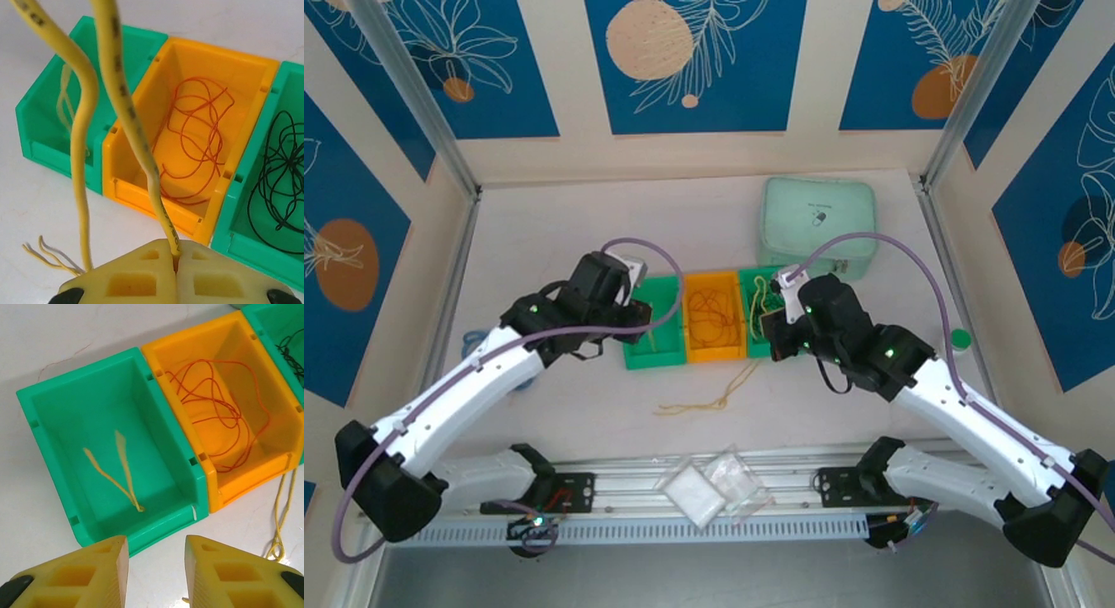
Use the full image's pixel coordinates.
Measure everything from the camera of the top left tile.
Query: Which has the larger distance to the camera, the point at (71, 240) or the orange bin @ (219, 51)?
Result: the point at (71, 240)
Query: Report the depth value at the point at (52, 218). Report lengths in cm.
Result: 35.6cm
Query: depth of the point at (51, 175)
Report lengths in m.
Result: 0.380m
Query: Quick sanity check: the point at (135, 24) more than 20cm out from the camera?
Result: yep
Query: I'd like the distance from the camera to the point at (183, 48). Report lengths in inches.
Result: 12.1in
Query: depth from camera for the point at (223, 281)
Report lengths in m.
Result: 0.071m
